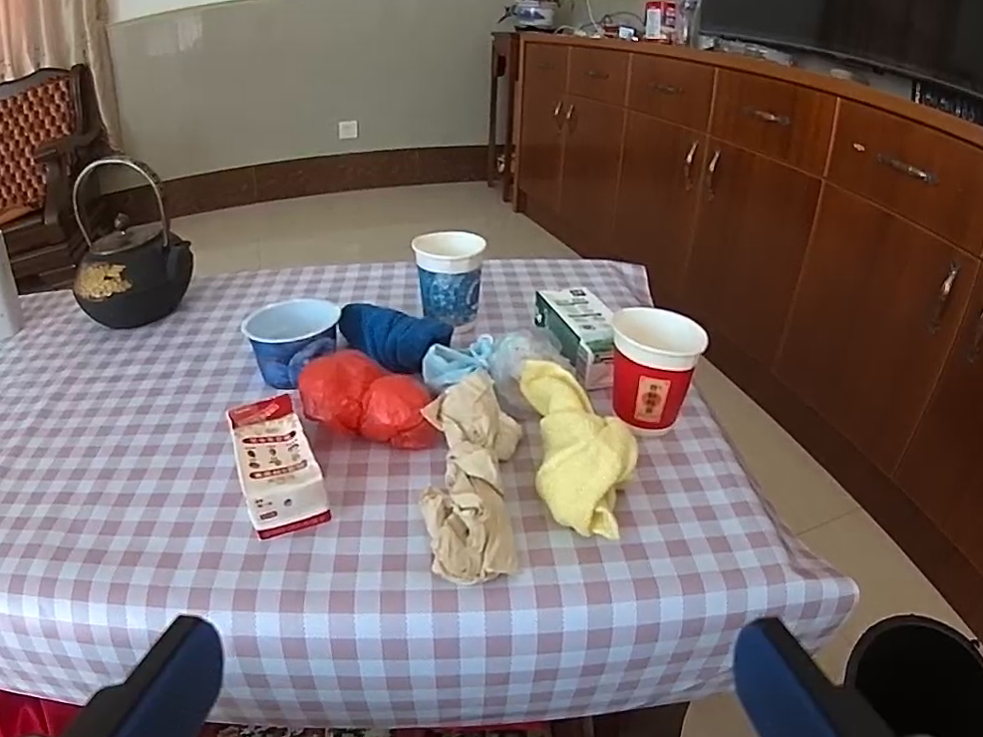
Query: If the black kettle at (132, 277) were slid sideways to the nearer side edge of the photo, which edge would it reach, left or right?
Result: left
Query: If the black kettle swapped spots with whatever lies at the centre of the frame, would the black kettle head left or right?
Result: right
